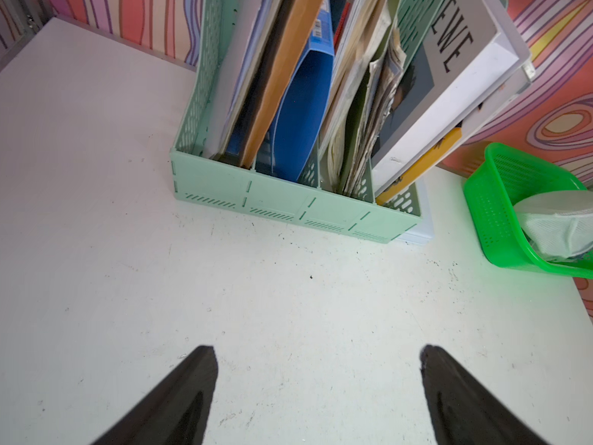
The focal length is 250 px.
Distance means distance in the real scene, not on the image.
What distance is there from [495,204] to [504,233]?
5.6 centimetres

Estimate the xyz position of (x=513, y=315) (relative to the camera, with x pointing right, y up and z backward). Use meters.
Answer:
(0.414, -0.166, -0.453)

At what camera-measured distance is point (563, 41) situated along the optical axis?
14.58 inches

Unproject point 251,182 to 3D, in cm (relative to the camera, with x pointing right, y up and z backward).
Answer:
(-4.9, 4.3, -29.0)

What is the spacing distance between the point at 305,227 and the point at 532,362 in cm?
46.7

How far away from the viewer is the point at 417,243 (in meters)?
0.435

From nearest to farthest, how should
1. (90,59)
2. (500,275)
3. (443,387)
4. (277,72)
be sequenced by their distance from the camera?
(443,387) → (277,72) → (90,59) → (500,275)

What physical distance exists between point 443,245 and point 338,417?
33.4 centimetres

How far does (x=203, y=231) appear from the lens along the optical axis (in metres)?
0.331

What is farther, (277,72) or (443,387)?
(277,72)

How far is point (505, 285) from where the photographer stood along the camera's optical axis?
47.8cm

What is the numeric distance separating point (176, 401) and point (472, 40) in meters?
0.318

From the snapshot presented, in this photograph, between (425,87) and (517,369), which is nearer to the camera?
(425,87)

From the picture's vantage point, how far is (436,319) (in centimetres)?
39.3

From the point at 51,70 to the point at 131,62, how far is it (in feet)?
0.306

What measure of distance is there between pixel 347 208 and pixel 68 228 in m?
0.310

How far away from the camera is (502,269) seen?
49.4 centimetres

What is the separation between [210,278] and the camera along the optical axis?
0.313 meters

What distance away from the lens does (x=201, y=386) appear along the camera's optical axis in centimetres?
9.0

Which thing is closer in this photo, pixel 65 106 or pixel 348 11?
pixel 348 11

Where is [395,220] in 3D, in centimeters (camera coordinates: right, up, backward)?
(14.0, 0.3, -34.6)

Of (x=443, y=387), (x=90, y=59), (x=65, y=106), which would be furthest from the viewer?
(x=90, y=59)

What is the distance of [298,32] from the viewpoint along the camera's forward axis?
0.167 metres
